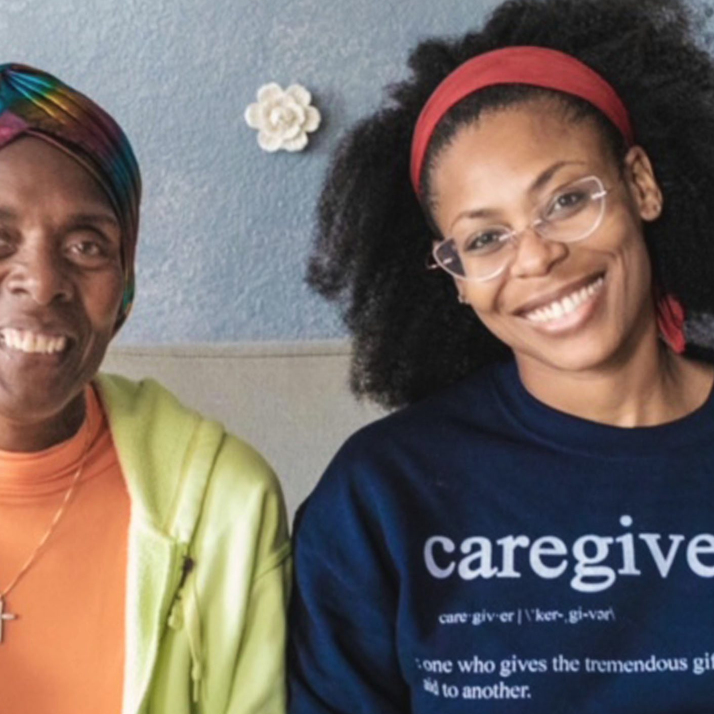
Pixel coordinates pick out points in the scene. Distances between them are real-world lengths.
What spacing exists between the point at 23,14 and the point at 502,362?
811 mm

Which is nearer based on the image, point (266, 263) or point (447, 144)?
point (447, 144)

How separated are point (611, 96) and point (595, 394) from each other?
0.29 meters

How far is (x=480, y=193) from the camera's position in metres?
1.58

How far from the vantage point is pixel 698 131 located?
175cm

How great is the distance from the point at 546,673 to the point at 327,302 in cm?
71

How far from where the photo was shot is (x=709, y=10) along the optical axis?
184cm

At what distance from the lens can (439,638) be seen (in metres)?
1.54

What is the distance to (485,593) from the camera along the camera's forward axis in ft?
5.06

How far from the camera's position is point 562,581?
5.04 feet

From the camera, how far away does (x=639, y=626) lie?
1518mm

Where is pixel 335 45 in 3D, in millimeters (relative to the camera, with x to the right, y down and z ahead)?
(-27, -391, 2121)

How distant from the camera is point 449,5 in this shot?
2122mm

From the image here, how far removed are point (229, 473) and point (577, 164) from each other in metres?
0.44

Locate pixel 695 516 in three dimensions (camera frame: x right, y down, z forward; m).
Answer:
(0.31, 0.15, 1.55)

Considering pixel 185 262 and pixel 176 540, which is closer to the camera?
pixel 176 540

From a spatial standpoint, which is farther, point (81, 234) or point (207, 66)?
point (207, 66)

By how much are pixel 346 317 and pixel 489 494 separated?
1.12ft

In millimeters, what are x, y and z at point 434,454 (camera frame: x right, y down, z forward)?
(75, 94, 1624)

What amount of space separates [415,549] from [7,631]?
381 millimetres

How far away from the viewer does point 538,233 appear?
1.56m
